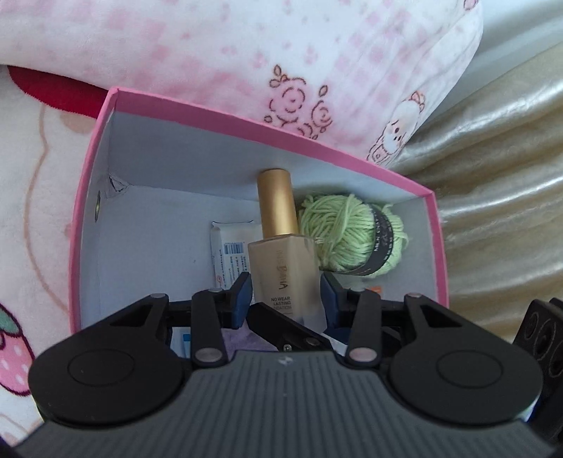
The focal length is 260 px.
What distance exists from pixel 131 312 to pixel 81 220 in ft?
0.121

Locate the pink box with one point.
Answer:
(88, 226)

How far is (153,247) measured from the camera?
0.572 feet

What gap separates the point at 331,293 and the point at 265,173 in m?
0.087

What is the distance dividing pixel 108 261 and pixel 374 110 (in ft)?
0.924

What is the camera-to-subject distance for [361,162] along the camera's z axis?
0.167 meters

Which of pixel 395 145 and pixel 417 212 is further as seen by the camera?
pixel 395 145

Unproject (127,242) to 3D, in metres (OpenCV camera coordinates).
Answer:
(-0.111, 0.018, 0.163)

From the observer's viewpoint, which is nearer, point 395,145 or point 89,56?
point 89,56

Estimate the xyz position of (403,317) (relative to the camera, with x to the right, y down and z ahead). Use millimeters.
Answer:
(46, 38, 89)

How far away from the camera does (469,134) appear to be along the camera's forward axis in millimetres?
403

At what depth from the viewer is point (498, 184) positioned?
376mm

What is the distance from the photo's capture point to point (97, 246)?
138 mm

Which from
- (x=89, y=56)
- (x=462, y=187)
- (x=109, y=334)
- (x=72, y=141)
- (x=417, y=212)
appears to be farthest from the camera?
(x=462, y=187)

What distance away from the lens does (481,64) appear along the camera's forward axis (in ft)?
1.472

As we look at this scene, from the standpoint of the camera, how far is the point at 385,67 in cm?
22.2

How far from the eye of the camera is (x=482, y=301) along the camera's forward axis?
41.9cm

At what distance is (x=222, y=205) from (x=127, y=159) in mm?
96
